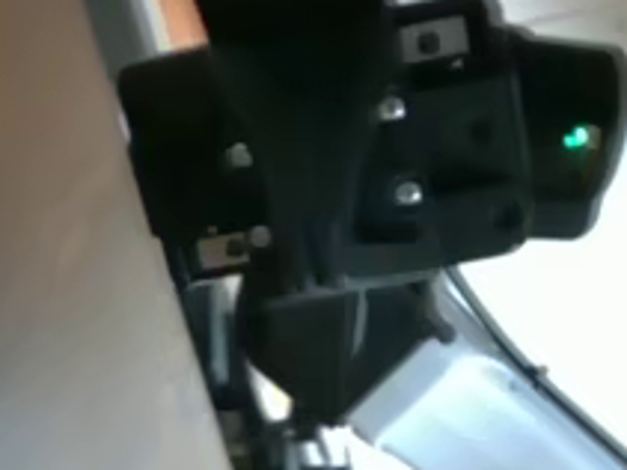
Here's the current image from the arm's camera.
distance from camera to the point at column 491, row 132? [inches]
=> About 9.8 inches.
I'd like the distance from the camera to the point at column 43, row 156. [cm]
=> About 73.6 centimeters.
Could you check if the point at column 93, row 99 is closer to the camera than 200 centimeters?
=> Yep.
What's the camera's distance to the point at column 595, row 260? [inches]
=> About 140.9 inches.
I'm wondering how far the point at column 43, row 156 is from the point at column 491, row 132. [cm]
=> About 54.8 centimeters.
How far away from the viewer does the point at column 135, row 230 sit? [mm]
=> About 927 millimeters.
